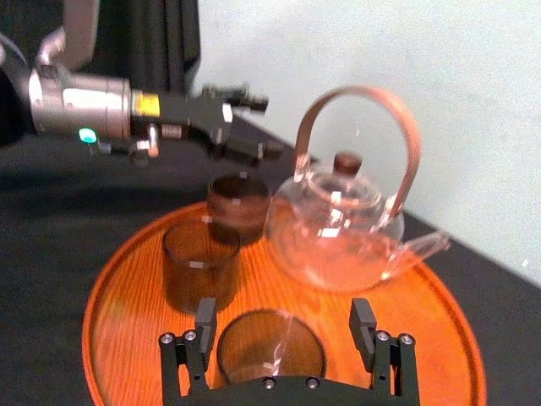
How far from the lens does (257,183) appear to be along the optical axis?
0.387 meters

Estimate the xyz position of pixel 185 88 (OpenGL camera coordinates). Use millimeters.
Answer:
(-270, 372, -1030)

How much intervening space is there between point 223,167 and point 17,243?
29.7 centimetres

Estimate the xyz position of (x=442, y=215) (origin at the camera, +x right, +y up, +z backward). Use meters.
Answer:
(0.242, -0.010, -0.472)

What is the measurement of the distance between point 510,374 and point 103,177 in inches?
20.25

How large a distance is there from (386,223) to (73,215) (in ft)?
1.142

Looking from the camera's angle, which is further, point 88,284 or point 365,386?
point 88,284

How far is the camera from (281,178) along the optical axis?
0.544 metres

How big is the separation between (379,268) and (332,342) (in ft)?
0.271

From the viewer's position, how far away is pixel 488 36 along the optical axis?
38.3 cm

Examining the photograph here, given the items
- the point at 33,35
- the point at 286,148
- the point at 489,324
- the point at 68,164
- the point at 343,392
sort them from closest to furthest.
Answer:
the point at 343,392
the point at 489,324
the point at 68,164
the point at 286,148
the point at 33,35

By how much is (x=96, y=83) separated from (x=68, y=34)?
0.048 m

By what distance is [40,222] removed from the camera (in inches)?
14.52

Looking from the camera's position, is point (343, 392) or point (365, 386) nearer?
point (343, 392)

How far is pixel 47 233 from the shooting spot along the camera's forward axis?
1.164 ft

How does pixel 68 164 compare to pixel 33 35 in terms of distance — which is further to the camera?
pixel 33 35

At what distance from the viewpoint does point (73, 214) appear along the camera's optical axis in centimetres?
38.8

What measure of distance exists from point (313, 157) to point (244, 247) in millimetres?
330

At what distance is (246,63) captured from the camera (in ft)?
2.496

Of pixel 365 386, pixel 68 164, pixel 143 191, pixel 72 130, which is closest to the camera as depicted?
pixel 365 386

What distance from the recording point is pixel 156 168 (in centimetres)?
51.6

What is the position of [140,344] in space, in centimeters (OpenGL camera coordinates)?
(-10.1, -10.4, -25.2)

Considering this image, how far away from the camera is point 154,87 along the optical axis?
0.921 meters
